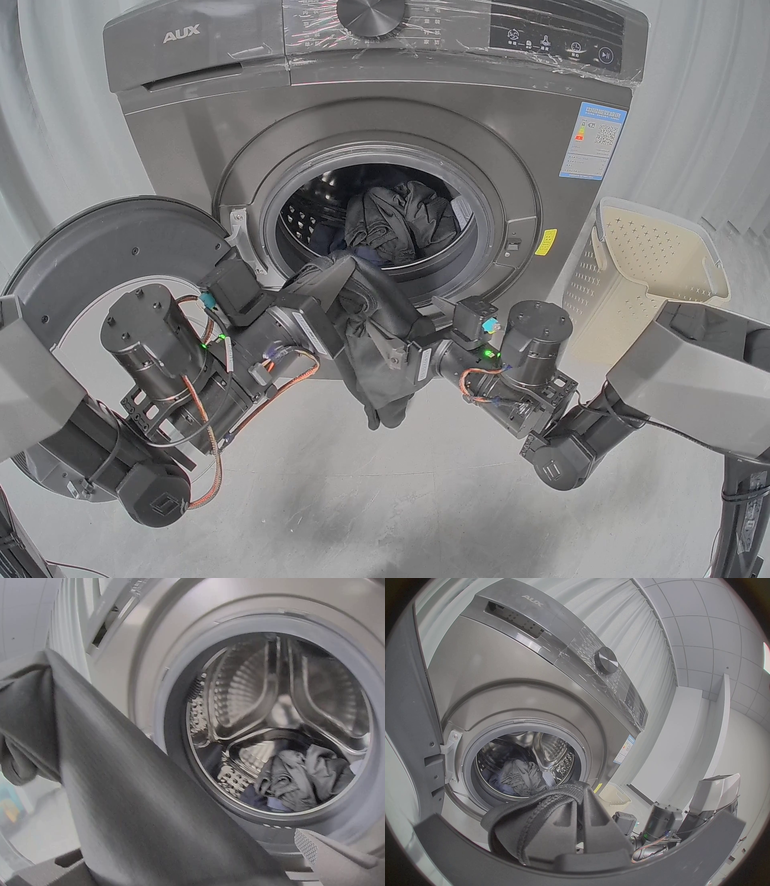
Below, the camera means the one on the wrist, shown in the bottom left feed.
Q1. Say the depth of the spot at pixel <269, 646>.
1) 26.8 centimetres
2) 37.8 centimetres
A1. 2

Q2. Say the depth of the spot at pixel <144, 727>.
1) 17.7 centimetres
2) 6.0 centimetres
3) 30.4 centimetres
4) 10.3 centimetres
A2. 3

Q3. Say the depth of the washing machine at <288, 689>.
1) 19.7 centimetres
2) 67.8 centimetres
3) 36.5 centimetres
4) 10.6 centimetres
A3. 3

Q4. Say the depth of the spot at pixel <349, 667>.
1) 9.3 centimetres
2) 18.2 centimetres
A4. 1

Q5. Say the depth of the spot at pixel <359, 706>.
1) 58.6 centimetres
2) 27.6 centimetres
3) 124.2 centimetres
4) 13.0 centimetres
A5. 2

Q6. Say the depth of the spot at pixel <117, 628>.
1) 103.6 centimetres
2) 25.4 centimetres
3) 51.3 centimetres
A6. 2

